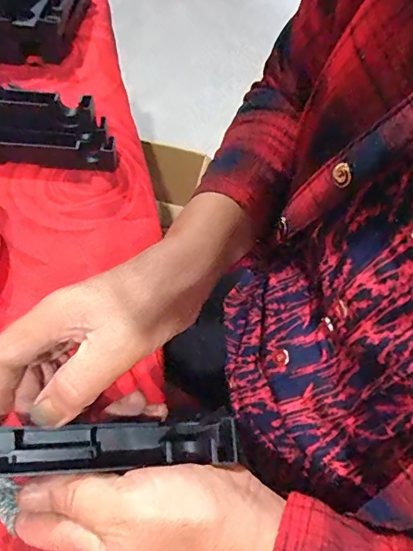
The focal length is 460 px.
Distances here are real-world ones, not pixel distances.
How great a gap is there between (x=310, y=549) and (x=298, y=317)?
5.75 inches

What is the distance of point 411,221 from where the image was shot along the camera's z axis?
21.5cm

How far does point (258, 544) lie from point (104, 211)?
324 millimetres

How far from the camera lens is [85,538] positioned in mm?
227

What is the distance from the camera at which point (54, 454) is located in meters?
0.249

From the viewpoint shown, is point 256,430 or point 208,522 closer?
point 208,522

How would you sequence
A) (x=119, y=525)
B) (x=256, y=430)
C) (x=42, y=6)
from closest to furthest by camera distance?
1. (x=119, y=525)
2. (x=256, y=430)
3. (x=42, y=6)

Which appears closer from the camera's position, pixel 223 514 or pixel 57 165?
pixel 223 514

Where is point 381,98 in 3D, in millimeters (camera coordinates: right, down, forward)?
(78, -80, 215)

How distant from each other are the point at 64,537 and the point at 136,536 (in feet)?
0.151

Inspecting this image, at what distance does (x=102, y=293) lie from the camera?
0.237 m

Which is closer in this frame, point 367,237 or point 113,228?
point 367,237

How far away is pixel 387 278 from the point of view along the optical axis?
234 millimetres

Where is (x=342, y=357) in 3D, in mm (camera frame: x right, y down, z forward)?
(82, 50, 291)

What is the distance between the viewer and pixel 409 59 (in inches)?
7.77

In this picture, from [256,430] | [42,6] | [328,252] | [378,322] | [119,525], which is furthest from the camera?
[42,6]

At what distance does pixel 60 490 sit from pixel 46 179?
32.7cm

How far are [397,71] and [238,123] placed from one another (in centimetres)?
16.9

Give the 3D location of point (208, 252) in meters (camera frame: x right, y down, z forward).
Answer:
(0.000, -0.013, 0.261)

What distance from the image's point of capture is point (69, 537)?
0.234 metres

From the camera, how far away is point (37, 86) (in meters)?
0.577

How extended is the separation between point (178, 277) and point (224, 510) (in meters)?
0.116

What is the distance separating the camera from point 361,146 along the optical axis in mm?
229
